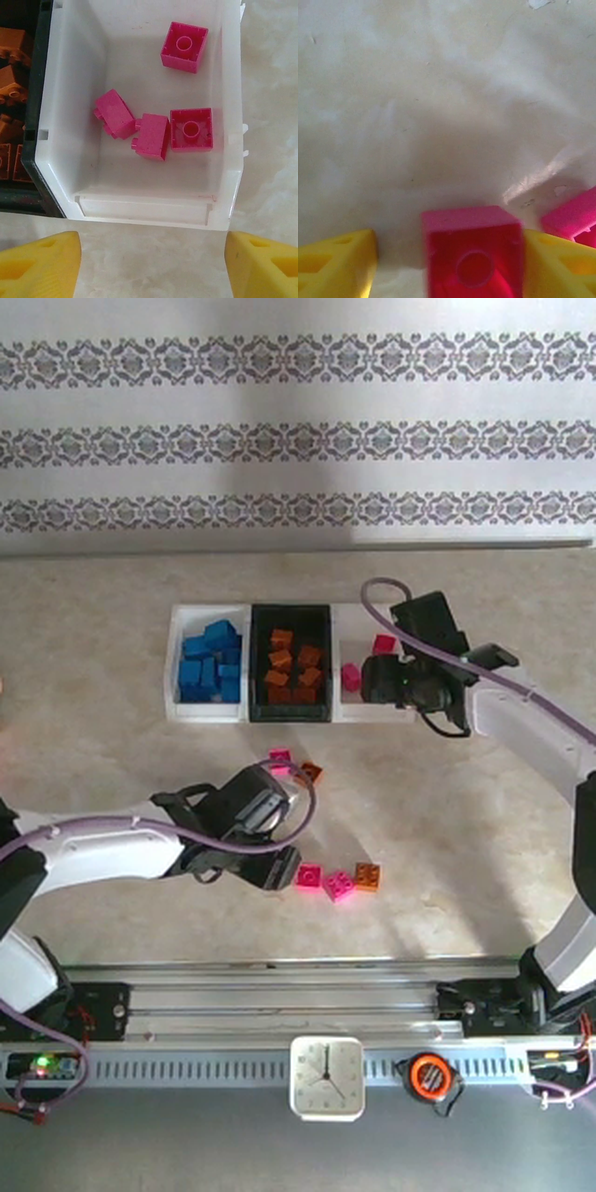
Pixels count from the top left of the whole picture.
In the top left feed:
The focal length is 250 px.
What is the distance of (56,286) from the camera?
0.072 meters

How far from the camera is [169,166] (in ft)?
0.689

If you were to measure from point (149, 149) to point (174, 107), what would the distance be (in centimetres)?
5.5

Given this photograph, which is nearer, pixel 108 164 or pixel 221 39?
pixel 221 39

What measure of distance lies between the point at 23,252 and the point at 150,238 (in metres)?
0.146

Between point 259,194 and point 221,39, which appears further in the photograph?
point 259,194

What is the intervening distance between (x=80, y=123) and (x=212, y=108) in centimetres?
10.2

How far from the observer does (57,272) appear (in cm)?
7.2

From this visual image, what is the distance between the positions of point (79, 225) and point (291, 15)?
10.44 inches

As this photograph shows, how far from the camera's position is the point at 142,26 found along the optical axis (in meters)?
0.217

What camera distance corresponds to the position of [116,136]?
0.211m

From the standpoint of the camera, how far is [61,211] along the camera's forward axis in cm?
18.3

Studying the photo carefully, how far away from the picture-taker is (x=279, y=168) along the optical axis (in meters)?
0.196

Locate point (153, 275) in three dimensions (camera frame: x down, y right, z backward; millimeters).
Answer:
(105, 3, -200)

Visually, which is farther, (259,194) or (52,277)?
(259,194)

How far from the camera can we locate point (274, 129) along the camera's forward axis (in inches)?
7.93

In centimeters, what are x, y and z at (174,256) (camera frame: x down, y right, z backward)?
(8.9, 2.1, -20.0)

